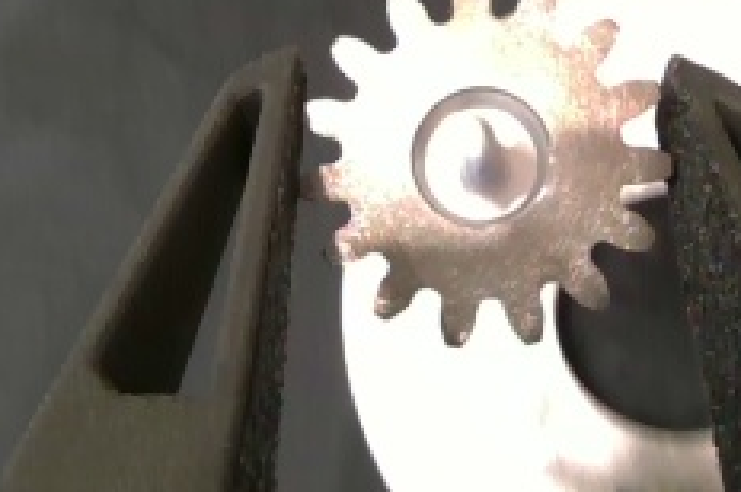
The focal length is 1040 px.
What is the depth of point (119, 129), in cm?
23.1
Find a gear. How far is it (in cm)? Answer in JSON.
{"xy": [480, 170], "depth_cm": 11.3}
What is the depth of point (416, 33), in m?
0.114
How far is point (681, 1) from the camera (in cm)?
21.3
